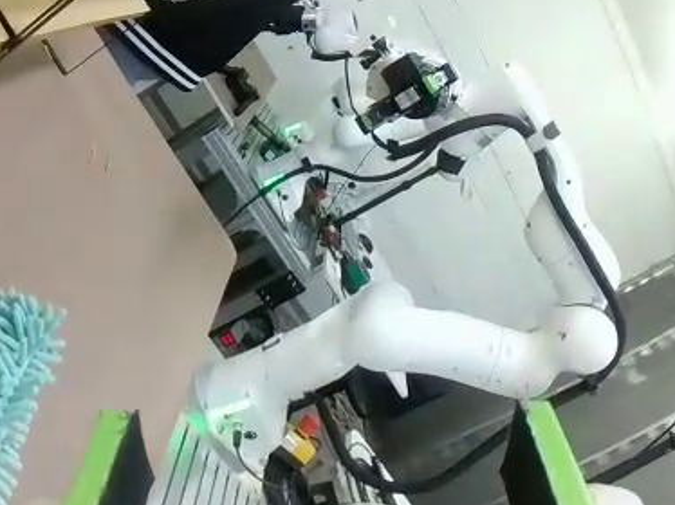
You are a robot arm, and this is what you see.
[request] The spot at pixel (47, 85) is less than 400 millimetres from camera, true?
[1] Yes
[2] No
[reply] [2]
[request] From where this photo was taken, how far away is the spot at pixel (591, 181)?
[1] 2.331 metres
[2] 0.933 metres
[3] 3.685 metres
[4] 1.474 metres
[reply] [3]
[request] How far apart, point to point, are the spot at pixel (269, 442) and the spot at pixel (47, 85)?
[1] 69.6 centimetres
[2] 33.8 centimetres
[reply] [1]
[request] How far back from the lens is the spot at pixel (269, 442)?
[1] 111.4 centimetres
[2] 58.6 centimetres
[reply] [1]
